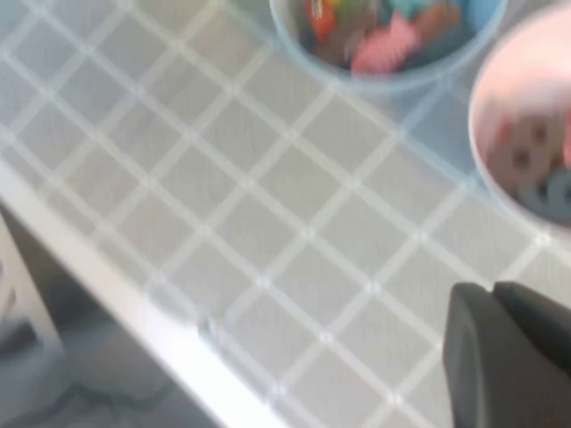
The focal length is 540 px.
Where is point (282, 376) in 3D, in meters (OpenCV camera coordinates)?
(0.002, 0.087, 0.301)

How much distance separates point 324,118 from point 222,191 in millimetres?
75

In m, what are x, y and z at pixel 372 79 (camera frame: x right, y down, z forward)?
(0.051, -0.076, 0.292)

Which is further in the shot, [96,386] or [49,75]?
[49,75]

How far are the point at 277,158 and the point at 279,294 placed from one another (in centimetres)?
8.1

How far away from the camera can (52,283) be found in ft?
1.099

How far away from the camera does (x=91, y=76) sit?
35.1cm

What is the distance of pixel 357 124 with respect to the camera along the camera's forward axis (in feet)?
1.032

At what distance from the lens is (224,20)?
1.115ft

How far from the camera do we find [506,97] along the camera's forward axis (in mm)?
287

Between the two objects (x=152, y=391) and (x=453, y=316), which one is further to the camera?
(x=152, y=391)

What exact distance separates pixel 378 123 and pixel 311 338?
129 millimetres

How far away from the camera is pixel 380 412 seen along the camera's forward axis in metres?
0.288

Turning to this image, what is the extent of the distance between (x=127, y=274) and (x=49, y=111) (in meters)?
0.121

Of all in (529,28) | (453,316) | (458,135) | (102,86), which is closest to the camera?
(453,316)

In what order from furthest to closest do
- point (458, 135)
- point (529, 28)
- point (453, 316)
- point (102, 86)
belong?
point (102, 86) > point (458, 135) > point (529, 28) > point (453, 316)

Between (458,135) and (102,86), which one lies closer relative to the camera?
(458,135)

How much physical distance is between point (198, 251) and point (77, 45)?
0.162 meters

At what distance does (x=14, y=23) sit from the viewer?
1.211ft

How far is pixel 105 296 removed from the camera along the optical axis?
0.327 meters

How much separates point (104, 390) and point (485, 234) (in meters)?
0.234

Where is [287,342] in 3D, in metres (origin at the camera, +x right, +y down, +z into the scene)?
(0.005, 0.069, 0.303)

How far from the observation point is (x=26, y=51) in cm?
36.4
